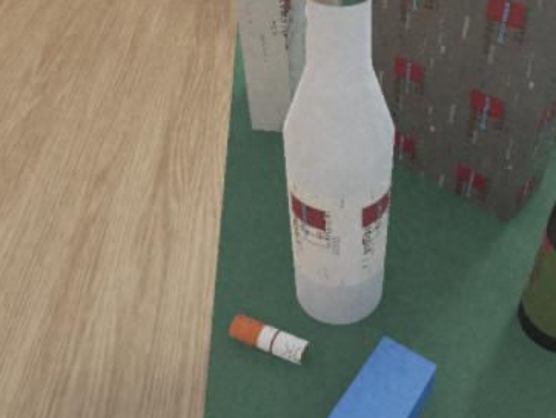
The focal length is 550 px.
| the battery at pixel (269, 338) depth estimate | 35.1 cm. |
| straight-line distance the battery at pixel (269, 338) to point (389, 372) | 8.0 cm. |
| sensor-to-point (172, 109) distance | 182.5 cm. |
